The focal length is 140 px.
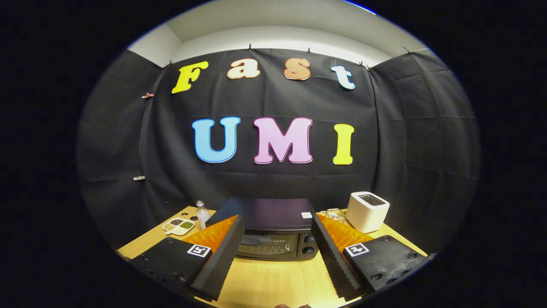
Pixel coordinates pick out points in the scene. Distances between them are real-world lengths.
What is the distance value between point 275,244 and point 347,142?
0.826m

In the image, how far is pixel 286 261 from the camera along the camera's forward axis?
335 millimetres

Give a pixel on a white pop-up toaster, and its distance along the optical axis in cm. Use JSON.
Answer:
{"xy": [367, 210], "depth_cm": 42.8}

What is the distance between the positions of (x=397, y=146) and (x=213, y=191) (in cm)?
139.5

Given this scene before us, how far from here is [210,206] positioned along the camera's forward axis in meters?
0.790

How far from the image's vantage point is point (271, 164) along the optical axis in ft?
2.697

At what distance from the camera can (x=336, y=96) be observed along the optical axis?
2.747 ft

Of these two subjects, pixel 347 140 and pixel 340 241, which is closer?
pixel 340 241

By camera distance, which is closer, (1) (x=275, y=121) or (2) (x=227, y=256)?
(2) (x=227, y=256)

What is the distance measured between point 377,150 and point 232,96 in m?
1.142

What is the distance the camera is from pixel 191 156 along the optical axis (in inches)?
30.27

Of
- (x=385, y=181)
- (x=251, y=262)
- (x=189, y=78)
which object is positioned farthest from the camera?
(x=385, y=181)

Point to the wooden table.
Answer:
(273, 282)

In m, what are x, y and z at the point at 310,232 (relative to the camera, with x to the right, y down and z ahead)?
(0.084, 0.214, 0.305)

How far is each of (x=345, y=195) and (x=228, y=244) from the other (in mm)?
960

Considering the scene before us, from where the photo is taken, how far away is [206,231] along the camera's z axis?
0.310 ft

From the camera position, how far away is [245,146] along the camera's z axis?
0.805 metres

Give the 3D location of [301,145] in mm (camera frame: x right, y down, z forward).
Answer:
(141, -97, 832)

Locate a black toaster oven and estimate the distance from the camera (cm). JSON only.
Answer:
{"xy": [273, 231], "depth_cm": 30.3}

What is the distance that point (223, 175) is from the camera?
31.57 inches

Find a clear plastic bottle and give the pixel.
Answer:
(202, 214)
